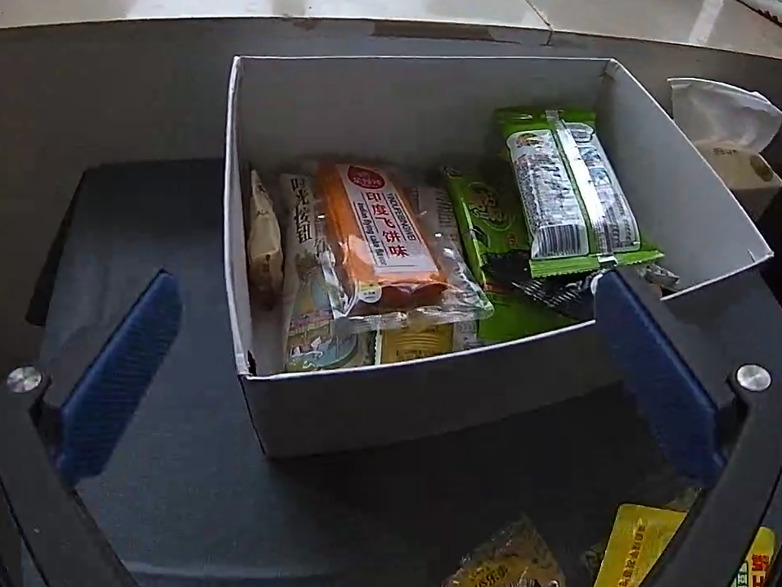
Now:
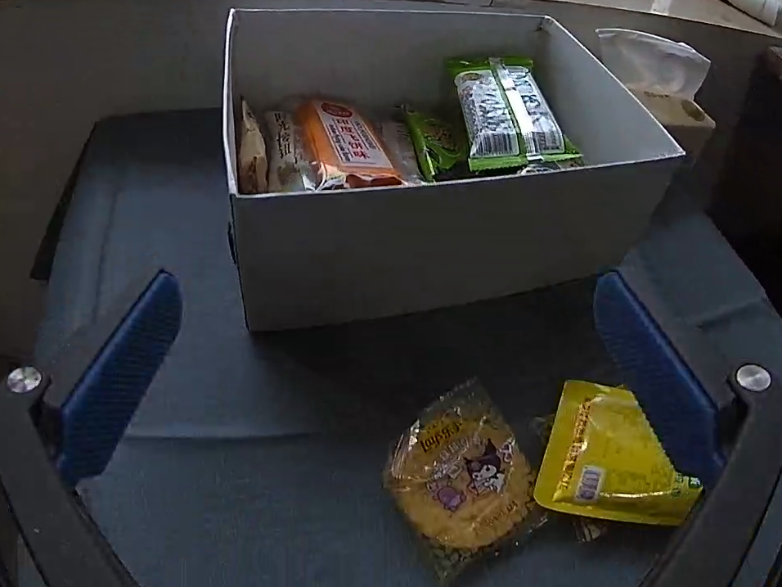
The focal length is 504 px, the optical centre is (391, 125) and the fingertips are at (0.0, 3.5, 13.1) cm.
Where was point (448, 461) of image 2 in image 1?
out of view
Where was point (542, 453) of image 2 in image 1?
out of view
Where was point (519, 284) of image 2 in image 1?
[575, 396]
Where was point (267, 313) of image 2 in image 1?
[286, 439]
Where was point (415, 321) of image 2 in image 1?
[453, 440]
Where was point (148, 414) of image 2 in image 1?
[154, 548]
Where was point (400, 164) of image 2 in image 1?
[443, 258]
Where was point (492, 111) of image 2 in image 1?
[556, 193]
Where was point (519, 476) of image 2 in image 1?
out of view
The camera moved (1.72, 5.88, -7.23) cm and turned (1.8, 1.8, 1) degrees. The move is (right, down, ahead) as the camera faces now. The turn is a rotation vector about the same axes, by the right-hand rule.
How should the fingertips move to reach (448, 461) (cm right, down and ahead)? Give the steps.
Same point in image 1: out of view, so can't triangulate
Estimated depth ≈ 21.8 cm
Right of the camera ≈ 2.9 cm
Down from the camera ≈ 17.4 cm
Offset = (right, down, depth) − fingertips = (2.9, 17.4, 21.8) − (0.0, 3.5, 13.1) = (2.9, 13.9, 8.7) cm
Between the fingers? no
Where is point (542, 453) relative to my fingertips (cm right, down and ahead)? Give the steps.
Same point in image 1: out of view, so can't triangulate
Estimated depth ≈ 24.3 cm
Right of the camera ≈ 9.0 cm
Down from the camera ≈ 19.5 cm
Offset = (right, down, depth) − fingertips = (9.0, 19.5, 24.3) − (0.0, 3.5, 13.1) = (9.0, 16.0, 11.2) cm
Between the fingers? no
